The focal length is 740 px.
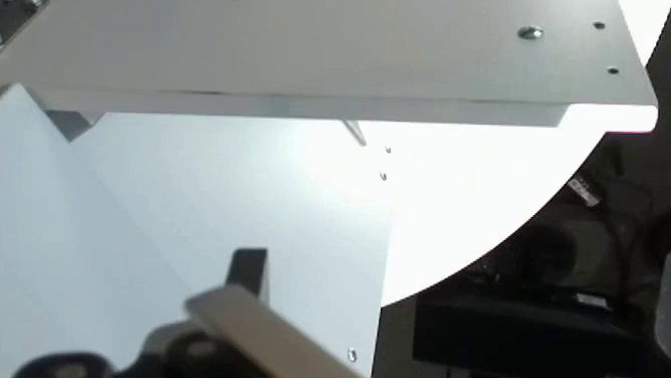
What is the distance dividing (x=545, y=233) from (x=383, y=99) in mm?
1545

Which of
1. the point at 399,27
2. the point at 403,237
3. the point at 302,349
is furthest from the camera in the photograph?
the point at 403,237

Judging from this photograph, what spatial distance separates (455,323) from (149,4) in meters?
1.395

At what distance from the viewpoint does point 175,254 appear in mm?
323

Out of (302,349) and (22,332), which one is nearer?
(302,349)

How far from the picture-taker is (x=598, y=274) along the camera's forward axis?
5.739ft

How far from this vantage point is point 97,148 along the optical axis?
30.5cm

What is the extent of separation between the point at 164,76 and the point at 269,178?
0.162 meters

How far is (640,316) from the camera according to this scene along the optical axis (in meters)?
1.752

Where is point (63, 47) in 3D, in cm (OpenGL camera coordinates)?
(-10.2, 5.3, -27.4)

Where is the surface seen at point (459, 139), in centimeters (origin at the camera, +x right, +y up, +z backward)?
(10.9, 4.4, -65.0)

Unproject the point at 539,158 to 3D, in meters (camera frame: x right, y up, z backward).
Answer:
(0.180, 0.027, -0.653)

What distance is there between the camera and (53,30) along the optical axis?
0.942 feet

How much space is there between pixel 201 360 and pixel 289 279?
0.282 m

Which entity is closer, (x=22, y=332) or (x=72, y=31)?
(x=22, y=332)

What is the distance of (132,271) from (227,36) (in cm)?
10.2

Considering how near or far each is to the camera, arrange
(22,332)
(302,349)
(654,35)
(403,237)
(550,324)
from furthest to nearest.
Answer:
1. (550,324)
2. (403,237)
3. (654,35)
4. (22,332)
5. (302,349)

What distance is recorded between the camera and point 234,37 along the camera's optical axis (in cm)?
27.2

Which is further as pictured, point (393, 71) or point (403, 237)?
point (403, 237)

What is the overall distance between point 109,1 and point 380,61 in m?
0.125

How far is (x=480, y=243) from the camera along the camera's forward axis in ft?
2.370

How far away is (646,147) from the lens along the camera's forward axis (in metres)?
1.529

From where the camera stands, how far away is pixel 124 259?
0.295 meters
